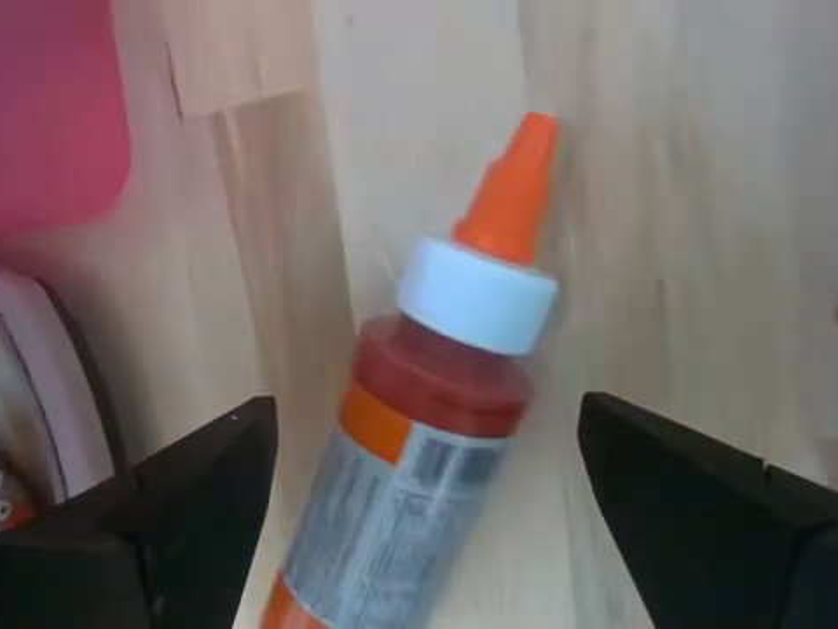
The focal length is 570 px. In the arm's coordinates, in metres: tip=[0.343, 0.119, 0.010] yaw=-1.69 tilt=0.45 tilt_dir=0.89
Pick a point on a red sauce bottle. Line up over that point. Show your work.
Red sauce bottle: pixel (423, 402)
Where the gripper would land: (436, 418)
Gap right in the image ≈ 0.001 m
Gap up in the image ≈ 0.006 m
Image right, in the arm's axes = (cos(yaw), sin(yaw)) = (cos(-1.69), sin(-1.69)) = (-0.119, -0.993)
Image up, in the arm's axes = (-sin(yaw), cos(yaw)) = (0.993, -0.119)
Move = gap right × image right + gap up × image up = 0.001 × (-0.119, -0.993) + 0.006 × (0.993, -0.119) = (0.006, -0.002) m
Goal = tip + move = (0.343, 0.119) + (0.006, -0.002) = (0.349, 0.117) m
Length of the move = √(0.006² + (-0.002)²) = 0.006 m
Lined up to begin with (within 0.02 m)? 0.006 < 0.02, so yes
